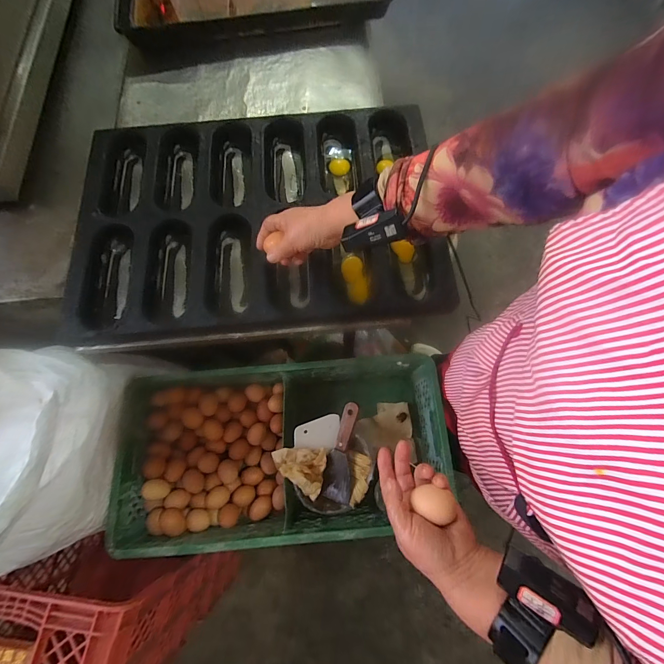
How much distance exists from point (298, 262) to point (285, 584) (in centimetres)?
104.9

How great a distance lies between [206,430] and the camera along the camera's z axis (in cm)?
75.1

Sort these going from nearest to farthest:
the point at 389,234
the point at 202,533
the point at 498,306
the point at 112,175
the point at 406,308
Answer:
the point at 389,234 < the point at 406,308 < the point at 112,175 < the point at 202,533 < the point at 498,306

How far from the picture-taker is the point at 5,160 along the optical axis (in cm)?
62.2

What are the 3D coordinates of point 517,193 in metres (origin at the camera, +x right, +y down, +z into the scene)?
(0.168, -0.126, 0.284)

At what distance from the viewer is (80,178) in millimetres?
666

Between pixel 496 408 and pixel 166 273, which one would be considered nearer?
pixel 496 408

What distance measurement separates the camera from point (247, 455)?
0.778 metres

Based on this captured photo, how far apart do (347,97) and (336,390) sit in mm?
668

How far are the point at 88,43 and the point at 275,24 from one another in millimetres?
502

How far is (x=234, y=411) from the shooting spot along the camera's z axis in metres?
0.787

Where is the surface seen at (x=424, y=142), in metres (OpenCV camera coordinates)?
(0.165, -0.338, 0.564)

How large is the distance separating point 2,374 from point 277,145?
2.065 feet

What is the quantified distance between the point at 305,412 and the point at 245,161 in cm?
61.8

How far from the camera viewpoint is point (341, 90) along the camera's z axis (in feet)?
2.194

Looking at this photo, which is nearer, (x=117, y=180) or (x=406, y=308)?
(x=406, y=308)

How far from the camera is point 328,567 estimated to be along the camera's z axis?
1.090m

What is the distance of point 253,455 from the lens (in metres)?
0.785

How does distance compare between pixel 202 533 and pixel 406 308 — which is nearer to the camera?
pixel 406 308

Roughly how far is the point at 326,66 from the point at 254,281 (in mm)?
517

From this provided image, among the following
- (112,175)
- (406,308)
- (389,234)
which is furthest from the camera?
(112,175)

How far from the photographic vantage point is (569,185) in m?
0.245

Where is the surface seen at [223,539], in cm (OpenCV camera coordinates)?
(-20.0, 38.4, 63.5)
